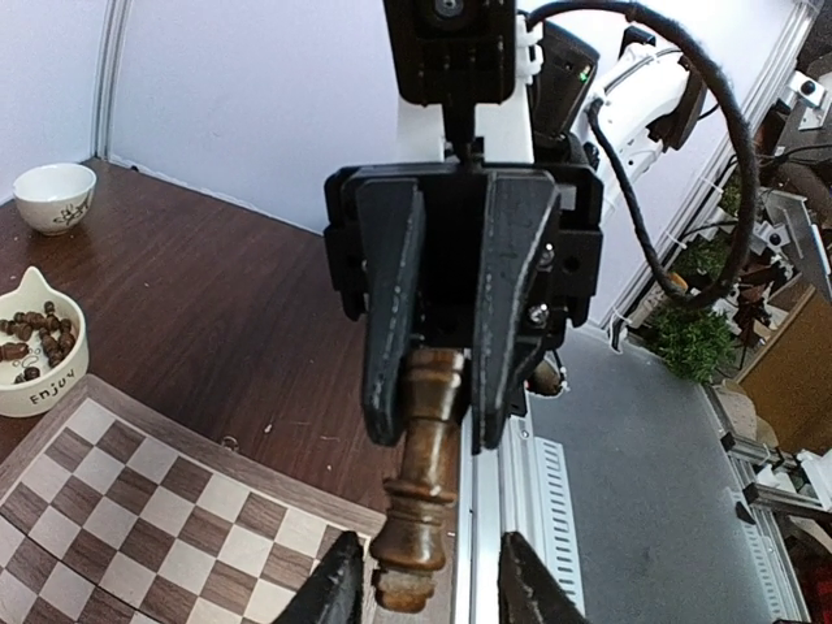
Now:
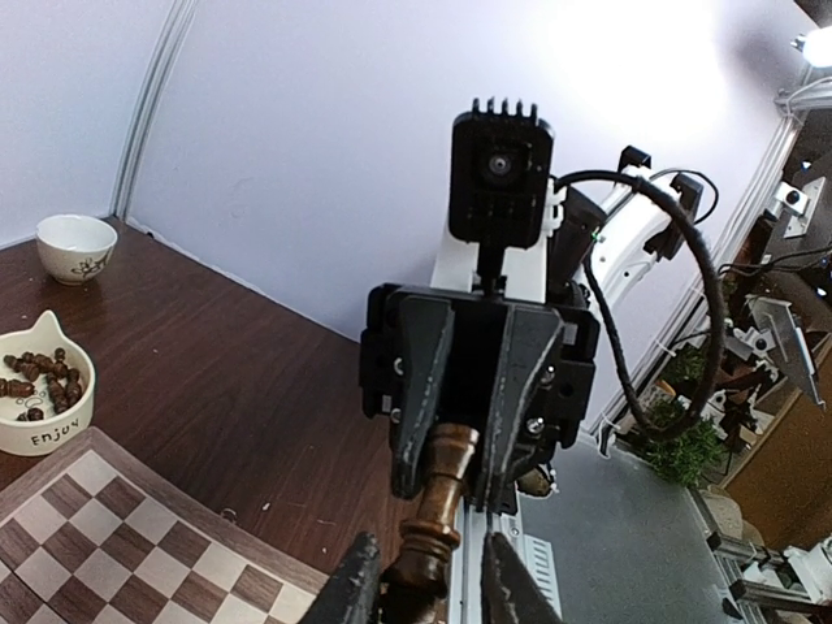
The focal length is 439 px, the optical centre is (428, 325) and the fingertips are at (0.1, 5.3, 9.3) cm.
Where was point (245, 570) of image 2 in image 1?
[248, 498]
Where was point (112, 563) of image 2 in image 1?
[118, 510]
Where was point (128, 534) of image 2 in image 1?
[131, 478]
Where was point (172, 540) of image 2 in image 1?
[174, 476]
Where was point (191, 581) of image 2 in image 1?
[196, 517]
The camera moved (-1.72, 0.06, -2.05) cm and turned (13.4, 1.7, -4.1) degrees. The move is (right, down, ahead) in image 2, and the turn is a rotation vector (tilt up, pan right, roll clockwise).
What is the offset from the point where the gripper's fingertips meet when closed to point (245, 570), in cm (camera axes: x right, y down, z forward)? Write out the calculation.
Same point in image 1: (248, 498)
Lens distortion: too large to triangulate
Depth ~ 26.2 cm
Right of the camera ~ -13.1 cm
Down from the camera ~ 17.5 cm
Offset = (right, down, depth) - fingertips = (-13.1, 17.5, 26.2) - (0.1, 5.3, 9.3) = (-13.2, 12.2, 16.9) cm
If I closed now, would that point be between the fingertips? no
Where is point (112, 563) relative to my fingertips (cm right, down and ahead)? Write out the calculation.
Same point in image 1: (118, 510)
Lens distortion: significant, but it mostly cancels in the depth
With the camera's turn undone = (118, 510) rotated by (-13.4, -1.7, 4.1) degrees = (35, 625)
Disparity in x = 35 - 112 = -77 px
Pixels from centre = 35 - 428 = -393 px
Depth = (focal length * move right - pixels from centre * move ahead) / disparity = (439 * (-1.72) - (-393) * (-2.05)) / (-77) = (-755.08 - 805.65) / (-77) = -1560.73 / (-77) = 20.3 cm
Right of the camera ~ -20.4 cm
Down from the camera ~ 15.4 cm
Offset = (right, down, depth) - fingertips = (-20.4, 15.4, 20.3) - (0.1, 5.3, 9.3) = (-20.5, 10.1, 11.0) cm
If I closed now, would that point be between the fingertips? no
